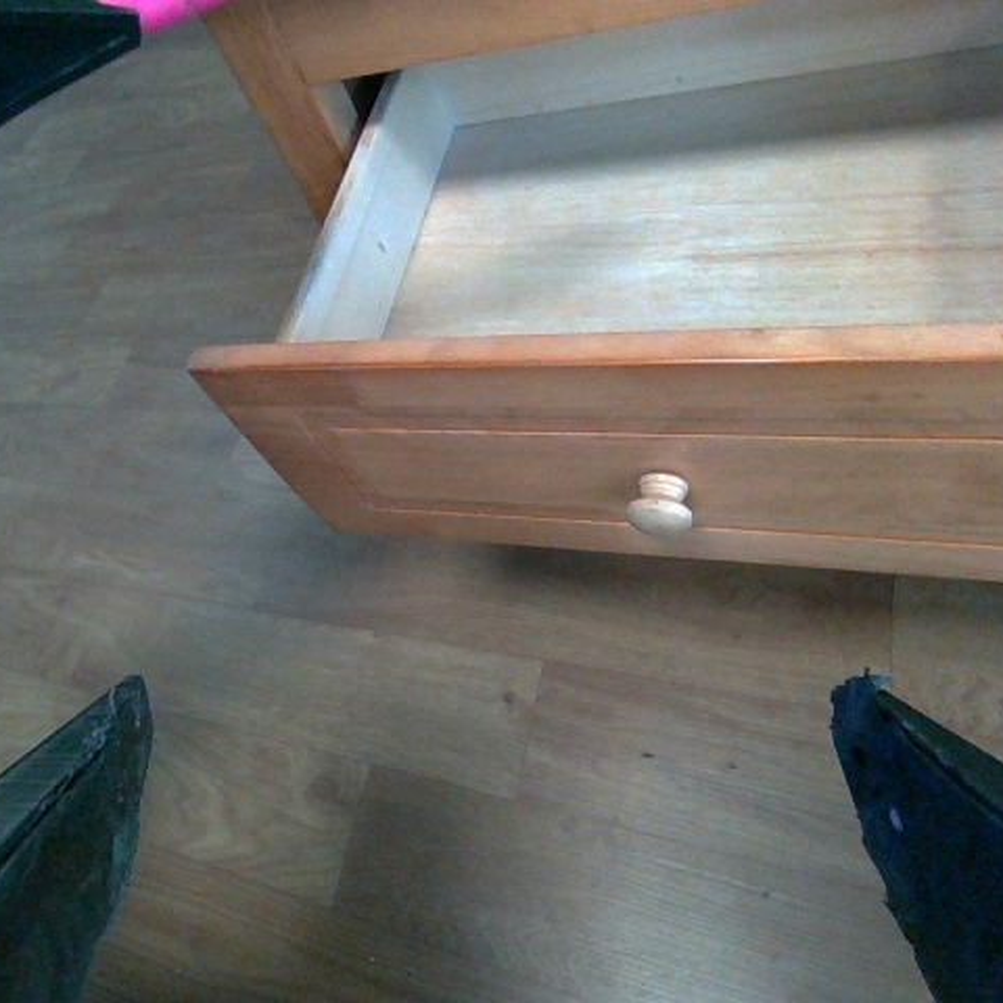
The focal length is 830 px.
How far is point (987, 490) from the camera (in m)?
0.278
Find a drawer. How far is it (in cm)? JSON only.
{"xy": [763, 262], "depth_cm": 40.3}
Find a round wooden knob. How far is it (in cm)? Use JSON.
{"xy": [655, 512], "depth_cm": 31.1}
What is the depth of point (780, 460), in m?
0.293
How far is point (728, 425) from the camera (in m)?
0.283
